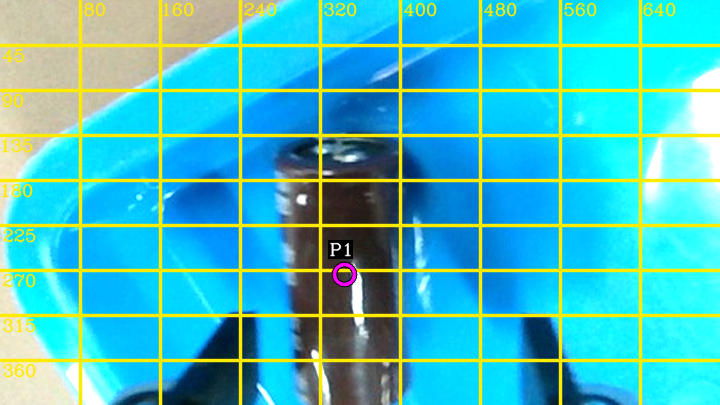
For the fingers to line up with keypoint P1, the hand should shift 0.7 centimeters left.
